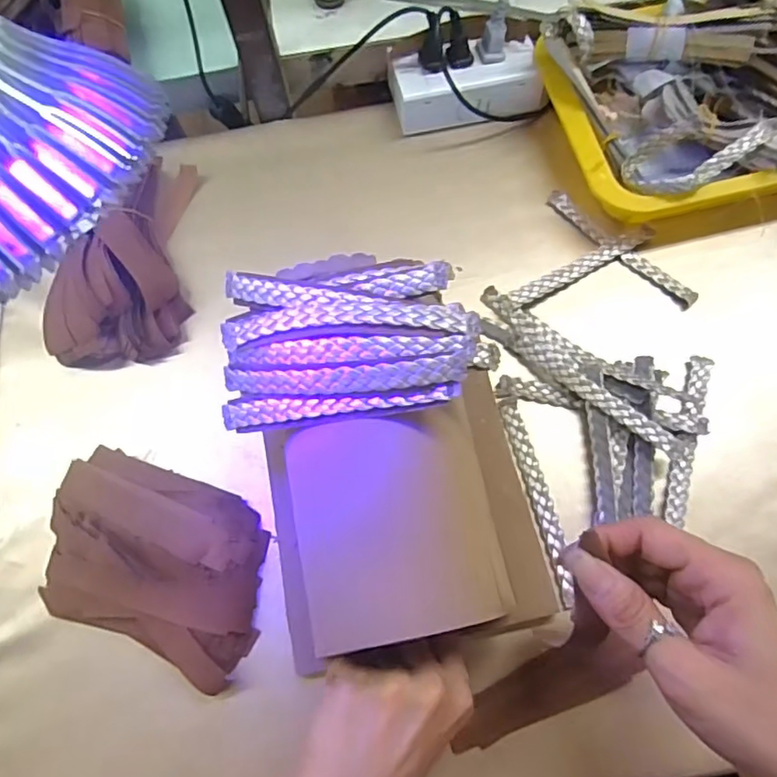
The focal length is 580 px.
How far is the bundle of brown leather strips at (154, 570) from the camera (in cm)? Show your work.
Endpoints: (50, 524), (258, 632)
Real size ≈ 14.9 cm
Size in the image = √((258 - 50)² + (632 - 524)²) = 234 px
Depth = focal length × real size / size in the image = 580 × 14.9 / 234 = 36.9 cm
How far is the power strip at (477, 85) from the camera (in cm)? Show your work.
Endpoints: (393, 99), (537, 68)
Real size ≈ 12.6 cm
Size in the image = √((537 - 393)² + (99 - 68)²) = 147 px
Depth = focal length × real size / size in the image = 580 × 12.6 / 147 = 49.7 cm
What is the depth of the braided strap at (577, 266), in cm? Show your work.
Endpoints: (512, 303), (644, 234)
Real size ≈ 11.3 cm
Size in the image = √((644 - 512)² + (303 - 234)²) = 149 px
Depth = focal length × real size / size in the image = 580 × 11.3 / 149 = 44.0 cm
